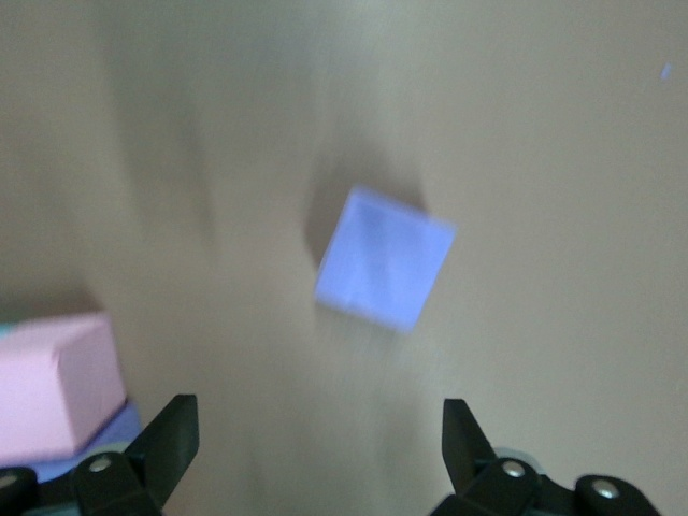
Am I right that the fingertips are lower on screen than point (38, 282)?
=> yep
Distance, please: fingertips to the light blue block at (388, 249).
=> 9 cm
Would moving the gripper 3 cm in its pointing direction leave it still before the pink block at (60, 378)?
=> yep
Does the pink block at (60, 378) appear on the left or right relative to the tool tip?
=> left
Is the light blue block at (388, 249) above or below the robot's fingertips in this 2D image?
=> above
